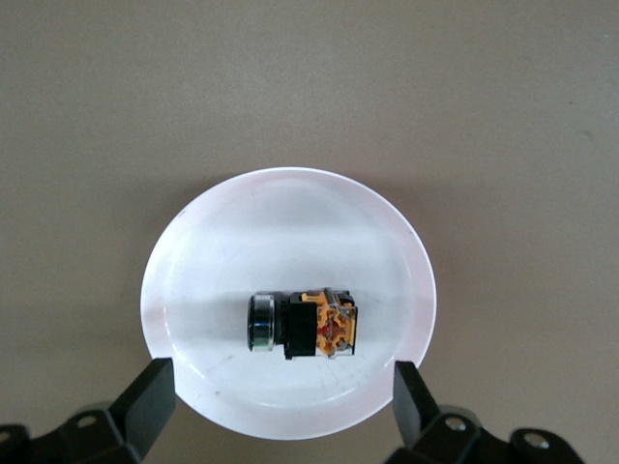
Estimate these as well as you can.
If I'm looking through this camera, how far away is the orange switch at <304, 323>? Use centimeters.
22.5 cm
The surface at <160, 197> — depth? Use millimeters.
233 mm
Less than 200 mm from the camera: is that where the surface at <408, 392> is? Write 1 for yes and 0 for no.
1
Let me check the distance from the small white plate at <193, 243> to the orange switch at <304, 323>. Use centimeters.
8.6 cm
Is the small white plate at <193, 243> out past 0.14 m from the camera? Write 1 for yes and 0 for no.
1
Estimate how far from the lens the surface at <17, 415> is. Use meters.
0.257 m
